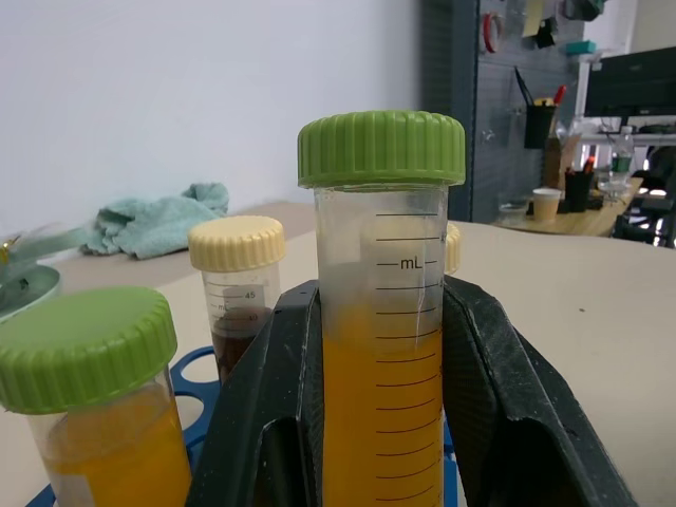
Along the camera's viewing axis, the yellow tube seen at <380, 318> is 79 mm out.
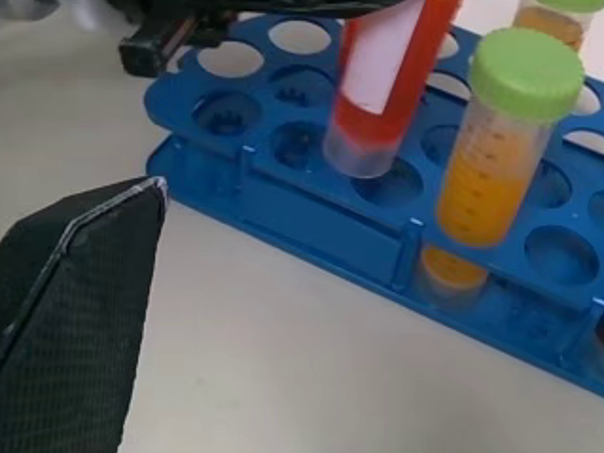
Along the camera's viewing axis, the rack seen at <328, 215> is 282 mm out.
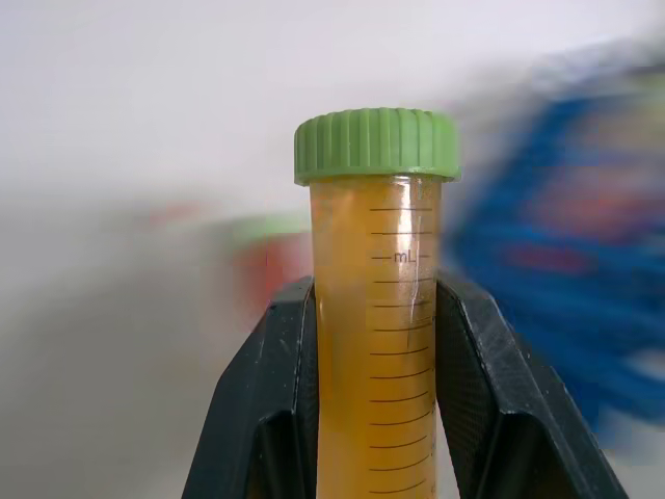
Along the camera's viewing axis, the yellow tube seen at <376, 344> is 80 mm out.
